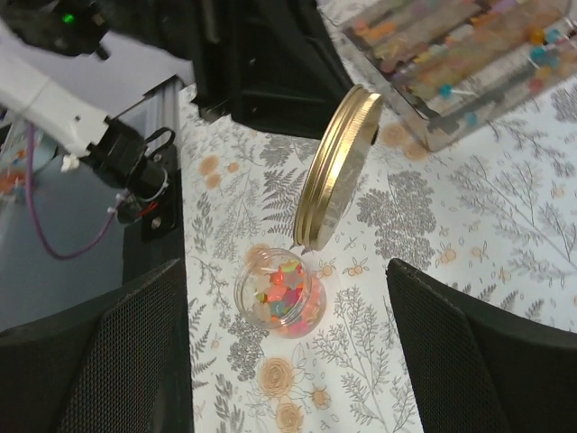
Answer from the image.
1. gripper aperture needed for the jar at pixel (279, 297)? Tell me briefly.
Width-wise, the jar at pixel (279, 297) comes in at 10.4cm.
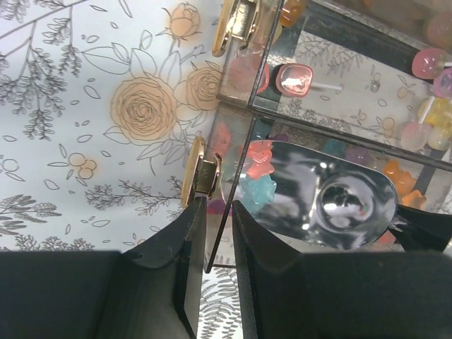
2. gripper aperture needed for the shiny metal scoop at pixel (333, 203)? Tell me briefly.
Width-wise, the shiny metal scoop at pixel (333, 203) comes in at 8.2cm.
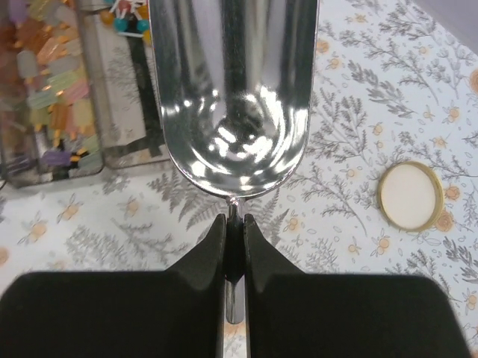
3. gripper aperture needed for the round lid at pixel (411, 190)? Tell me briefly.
Width-wise, the round lid at pixel (411, 190) comes in at 8.6cm.
